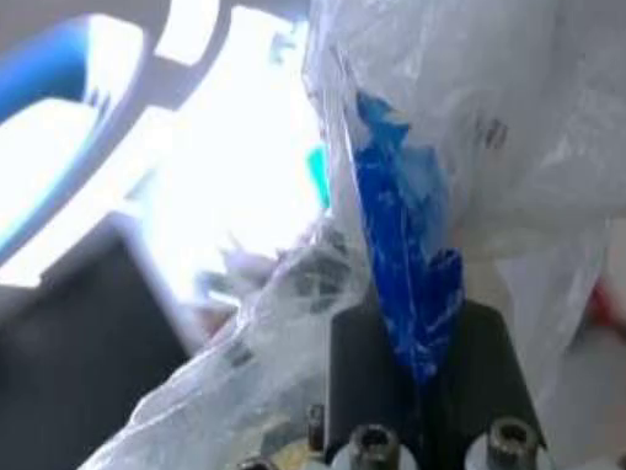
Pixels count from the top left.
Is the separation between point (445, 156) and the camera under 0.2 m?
yes
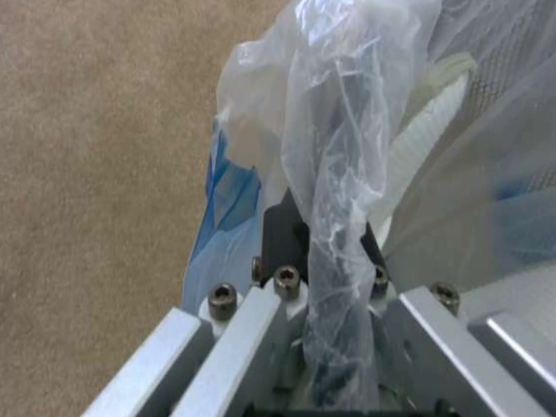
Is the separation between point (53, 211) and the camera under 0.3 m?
no
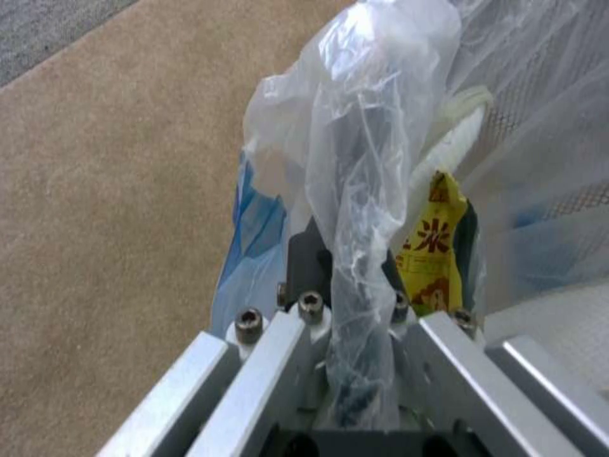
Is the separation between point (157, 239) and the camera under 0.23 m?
no
